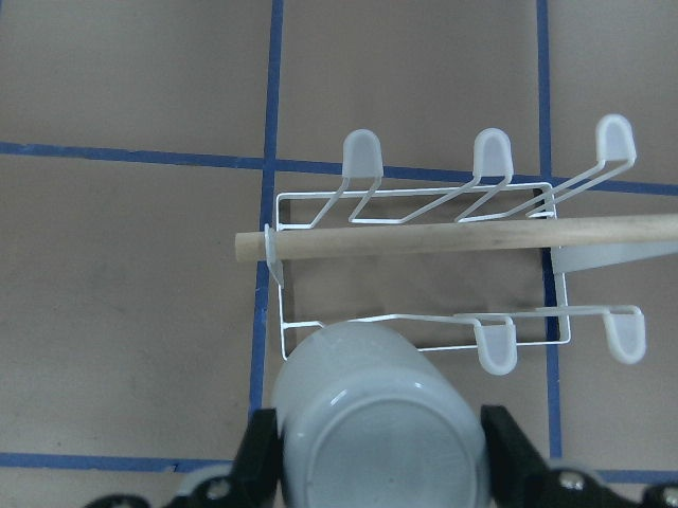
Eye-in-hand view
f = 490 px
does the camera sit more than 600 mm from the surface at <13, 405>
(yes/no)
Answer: no
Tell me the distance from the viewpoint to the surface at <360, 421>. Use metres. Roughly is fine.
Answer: 0.13 m
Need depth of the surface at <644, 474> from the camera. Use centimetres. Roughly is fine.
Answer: 39 cm
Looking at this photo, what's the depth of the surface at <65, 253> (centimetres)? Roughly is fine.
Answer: 38 cm
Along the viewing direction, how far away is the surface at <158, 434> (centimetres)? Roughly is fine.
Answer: 37 cm
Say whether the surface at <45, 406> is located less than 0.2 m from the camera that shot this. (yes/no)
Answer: no
